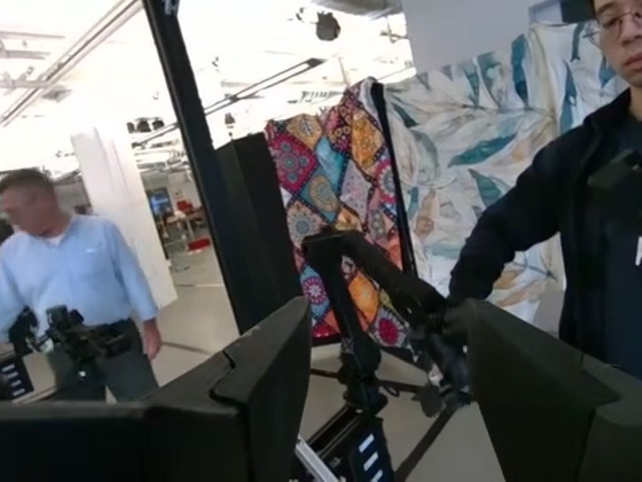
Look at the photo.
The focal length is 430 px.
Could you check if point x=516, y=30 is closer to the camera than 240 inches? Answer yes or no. Yes.
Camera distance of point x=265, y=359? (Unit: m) About 0.072 meters.
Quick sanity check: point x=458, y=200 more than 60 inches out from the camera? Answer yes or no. Yes.
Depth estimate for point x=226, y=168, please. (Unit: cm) About 344.3 centimeters.
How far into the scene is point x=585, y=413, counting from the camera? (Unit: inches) It's roughly 2.3 inches from the lens.
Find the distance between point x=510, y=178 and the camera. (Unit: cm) Close to 203.6 centimeters.
